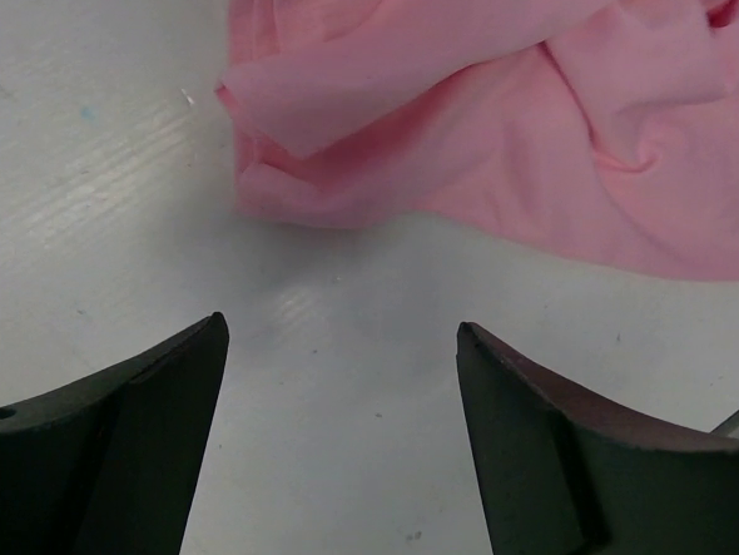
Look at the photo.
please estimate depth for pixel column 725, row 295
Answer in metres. 0.307 metres
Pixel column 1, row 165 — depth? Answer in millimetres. 186 millimetres
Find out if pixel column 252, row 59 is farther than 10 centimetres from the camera yes
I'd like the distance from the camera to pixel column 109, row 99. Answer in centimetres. 19.1 centimetres
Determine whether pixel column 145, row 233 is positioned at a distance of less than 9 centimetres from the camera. no
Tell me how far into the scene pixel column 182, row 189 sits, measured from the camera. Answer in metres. 0.206 metres
